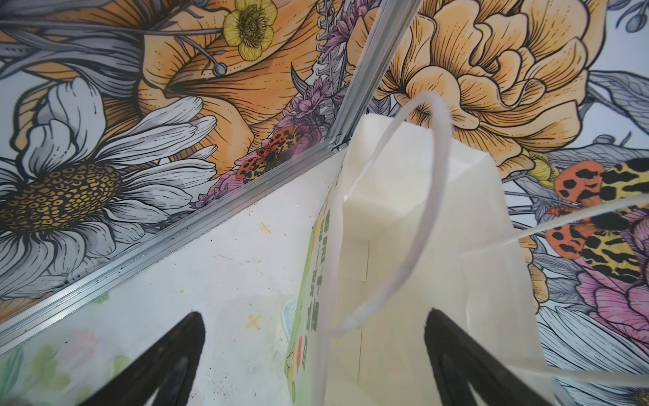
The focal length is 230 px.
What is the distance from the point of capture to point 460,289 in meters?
0.194

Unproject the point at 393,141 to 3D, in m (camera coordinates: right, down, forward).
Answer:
(0.069, -0.045, 0.204)

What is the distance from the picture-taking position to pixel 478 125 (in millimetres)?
332

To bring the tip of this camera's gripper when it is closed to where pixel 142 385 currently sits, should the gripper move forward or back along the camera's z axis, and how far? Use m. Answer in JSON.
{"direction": "back", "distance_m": 0.031}

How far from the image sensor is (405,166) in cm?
23.0

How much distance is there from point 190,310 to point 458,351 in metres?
0.357

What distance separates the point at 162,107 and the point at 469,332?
1.096ft

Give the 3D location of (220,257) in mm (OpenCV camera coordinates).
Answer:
(-154, 92, 364)

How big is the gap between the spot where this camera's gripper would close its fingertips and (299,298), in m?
0.284

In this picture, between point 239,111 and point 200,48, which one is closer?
point 200,48

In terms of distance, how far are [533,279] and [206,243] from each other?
53.2 cm

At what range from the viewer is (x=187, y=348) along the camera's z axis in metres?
0.083

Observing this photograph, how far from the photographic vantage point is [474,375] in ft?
0.226

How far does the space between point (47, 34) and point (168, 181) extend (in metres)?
0.194

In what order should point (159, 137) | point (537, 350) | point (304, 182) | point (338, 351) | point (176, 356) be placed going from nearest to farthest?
point (176, 356), point (537, 350), point (159, 137), point (338, 351), point (304, 182)

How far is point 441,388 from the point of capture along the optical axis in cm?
8.5

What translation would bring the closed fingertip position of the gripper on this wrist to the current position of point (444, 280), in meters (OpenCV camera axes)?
(0.120, 0.023, 0.117)

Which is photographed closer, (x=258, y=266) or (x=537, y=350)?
(x=537, y=350)

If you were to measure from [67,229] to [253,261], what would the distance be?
0.744 feet

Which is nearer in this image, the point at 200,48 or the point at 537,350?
the point at 537,350

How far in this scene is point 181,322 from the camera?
84 mm

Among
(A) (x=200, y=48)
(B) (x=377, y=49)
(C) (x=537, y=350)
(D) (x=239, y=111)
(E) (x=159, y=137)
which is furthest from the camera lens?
(B) (x=377, y=49)

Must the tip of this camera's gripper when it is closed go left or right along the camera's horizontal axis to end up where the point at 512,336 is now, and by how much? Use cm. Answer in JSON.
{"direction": "right", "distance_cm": 12.8}

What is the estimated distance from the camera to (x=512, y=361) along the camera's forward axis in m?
0.143

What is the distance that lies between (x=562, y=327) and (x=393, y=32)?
1.678ft

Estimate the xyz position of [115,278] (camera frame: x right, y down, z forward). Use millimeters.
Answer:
(-292, 113, 331)

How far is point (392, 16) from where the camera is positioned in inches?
12.99
